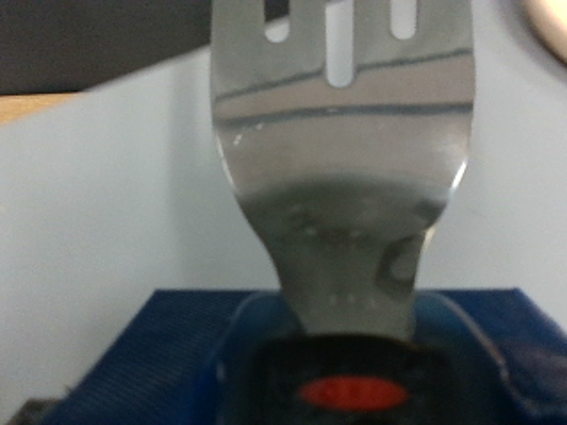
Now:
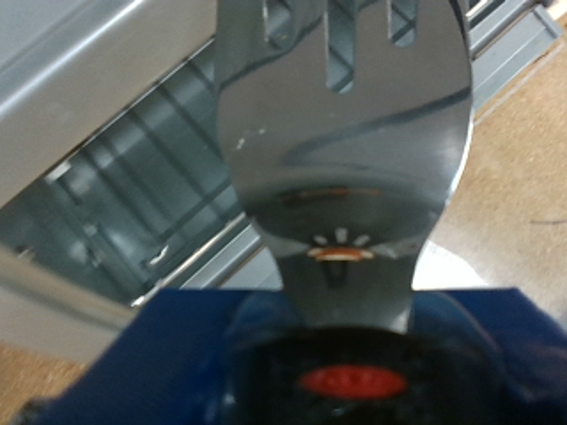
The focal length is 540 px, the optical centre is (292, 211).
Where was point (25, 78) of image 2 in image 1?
out of view
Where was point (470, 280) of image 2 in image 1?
out of view
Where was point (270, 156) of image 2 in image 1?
moved
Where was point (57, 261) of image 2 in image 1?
out of view
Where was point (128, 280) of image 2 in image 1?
out of view
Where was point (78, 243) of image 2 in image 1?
out of view
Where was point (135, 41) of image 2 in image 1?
out of view
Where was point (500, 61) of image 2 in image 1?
out of view
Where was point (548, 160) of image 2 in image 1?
out of view
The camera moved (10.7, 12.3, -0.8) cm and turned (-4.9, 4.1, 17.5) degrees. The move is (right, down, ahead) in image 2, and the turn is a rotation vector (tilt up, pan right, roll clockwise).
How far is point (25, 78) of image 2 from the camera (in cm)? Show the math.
In image 1: out of view, so can't triangulate
Depth by eye ≈ 14.0 cm
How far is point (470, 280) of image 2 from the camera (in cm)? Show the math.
In image 1: out of view, so can't triangulate
Depth by eye ≈ 35.5 cm
